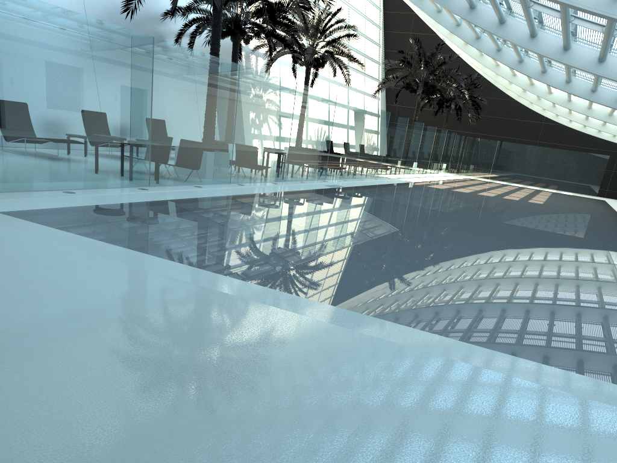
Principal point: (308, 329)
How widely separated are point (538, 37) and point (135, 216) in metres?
12.8

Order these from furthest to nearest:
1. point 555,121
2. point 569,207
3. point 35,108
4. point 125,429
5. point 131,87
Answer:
1. point 555,121
2. point 569,207
3. point 131,87
4. point 35,108
5. point 125,429

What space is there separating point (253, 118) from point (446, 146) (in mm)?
22590

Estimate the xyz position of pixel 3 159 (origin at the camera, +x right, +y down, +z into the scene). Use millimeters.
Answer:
(-4408, -2457, 7603)

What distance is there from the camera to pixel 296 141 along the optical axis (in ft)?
50.0

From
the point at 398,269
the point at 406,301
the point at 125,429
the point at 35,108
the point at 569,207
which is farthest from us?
the point at 569,207

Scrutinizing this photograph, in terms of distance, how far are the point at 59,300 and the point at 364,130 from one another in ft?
58.4

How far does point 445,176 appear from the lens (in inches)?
1312

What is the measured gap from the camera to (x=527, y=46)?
47.8 feet

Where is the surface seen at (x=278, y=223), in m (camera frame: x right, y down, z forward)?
(-0.50, -1.74, 8.70)

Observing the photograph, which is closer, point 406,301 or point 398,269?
point 406,301

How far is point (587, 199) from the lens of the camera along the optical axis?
101 feet

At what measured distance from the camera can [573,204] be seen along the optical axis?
970 inches

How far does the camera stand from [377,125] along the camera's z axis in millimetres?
20782

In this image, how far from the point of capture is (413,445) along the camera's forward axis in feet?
8.97

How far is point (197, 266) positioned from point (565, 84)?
63.9 ft

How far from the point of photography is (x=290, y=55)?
2677 cm

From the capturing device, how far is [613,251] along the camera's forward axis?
440 inches

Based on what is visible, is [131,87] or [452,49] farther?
[452,49]

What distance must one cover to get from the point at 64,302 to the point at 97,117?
20.3 ft

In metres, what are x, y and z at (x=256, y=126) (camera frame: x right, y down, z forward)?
(-1.29, -5.10, 13.20)

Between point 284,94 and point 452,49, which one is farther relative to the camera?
point 452,49

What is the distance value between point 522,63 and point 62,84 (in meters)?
17.9
